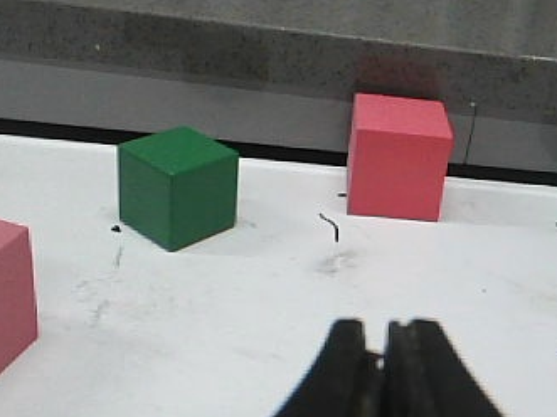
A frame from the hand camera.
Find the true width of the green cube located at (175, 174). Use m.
0.065 m.
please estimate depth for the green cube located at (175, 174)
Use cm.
44.0 cm.
